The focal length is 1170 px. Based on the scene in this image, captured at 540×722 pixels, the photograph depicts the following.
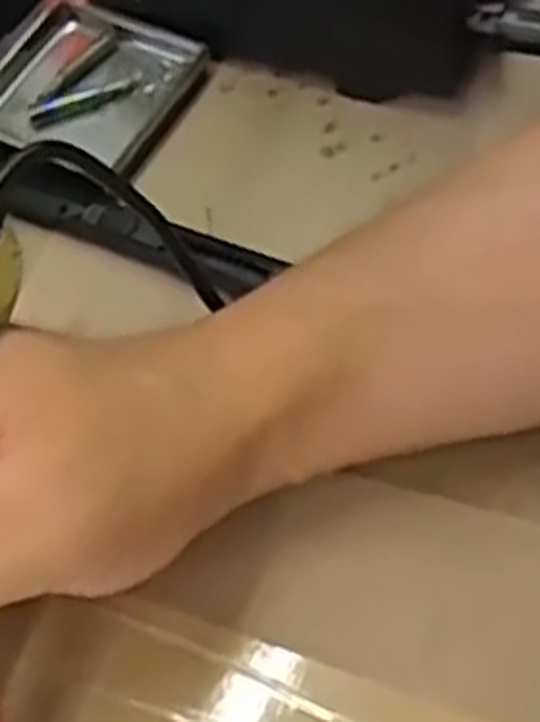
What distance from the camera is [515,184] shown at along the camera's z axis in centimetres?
30.5

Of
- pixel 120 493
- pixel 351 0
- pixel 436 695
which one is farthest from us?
pixel 351 0

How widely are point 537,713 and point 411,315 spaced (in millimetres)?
104

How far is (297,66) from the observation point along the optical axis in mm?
409

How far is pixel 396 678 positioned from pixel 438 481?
0.055 metres

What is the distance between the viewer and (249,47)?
414mm

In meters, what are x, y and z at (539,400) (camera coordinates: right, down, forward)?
(0.070, 0.010, 0.305)

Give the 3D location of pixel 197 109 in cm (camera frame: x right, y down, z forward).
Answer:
(-2.6, -9.0, 41.2)

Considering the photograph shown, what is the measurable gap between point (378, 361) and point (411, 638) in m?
0.077

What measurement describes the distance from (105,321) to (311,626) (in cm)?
12.2

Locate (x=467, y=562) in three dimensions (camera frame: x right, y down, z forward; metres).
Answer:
(0.053, 0.054, 0.320)

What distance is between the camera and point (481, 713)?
0.301 metres

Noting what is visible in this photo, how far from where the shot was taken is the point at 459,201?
0.995ft

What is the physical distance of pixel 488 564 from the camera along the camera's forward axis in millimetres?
320

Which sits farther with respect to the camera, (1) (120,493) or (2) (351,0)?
(2) (351,0)

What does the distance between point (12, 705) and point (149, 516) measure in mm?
84

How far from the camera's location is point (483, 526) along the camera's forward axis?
0.324 m

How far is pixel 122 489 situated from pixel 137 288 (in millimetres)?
134

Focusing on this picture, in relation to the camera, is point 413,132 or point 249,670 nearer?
point 249,670

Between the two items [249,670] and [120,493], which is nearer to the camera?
[120,493]

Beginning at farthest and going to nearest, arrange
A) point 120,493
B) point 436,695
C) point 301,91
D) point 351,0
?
1. point 301,91
2. point 351,0
3. point 436,695
4. point 120,493

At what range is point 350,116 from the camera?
15.84 inches

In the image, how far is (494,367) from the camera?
0.293m
